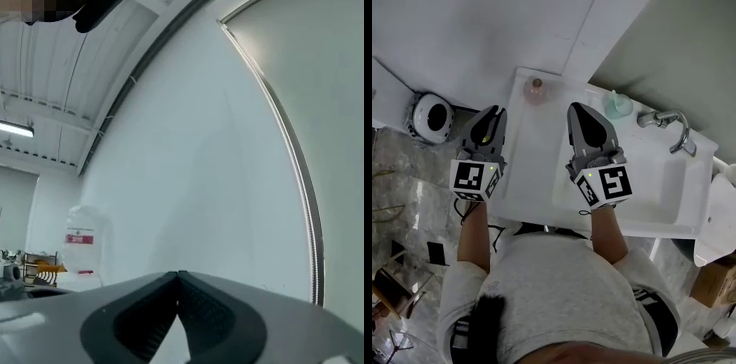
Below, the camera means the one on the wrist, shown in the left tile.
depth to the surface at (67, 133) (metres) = 2.38
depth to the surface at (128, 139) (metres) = 1.08
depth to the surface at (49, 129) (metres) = 2.19
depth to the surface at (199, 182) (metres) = 0.41
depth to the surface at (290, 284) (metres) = 0.19
